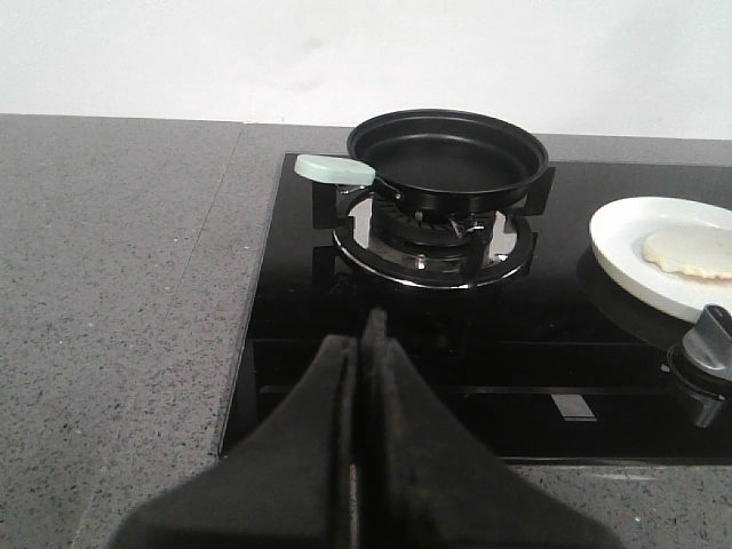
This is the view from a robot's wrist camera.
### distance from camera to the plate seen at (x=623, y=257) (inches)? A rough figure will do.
19 inches

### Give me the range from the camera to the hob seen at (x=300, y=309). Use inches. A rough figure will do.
16 inches

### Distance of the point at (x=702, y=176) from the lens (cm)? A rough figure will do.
65 centimetres

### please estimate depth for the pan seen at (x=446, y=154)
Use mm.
523 millimetres

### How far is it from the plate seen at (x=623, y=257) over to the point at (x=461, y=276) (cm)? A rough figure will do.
15 centimetres

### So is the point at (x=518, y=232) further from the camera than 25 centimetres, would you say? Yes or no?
yes

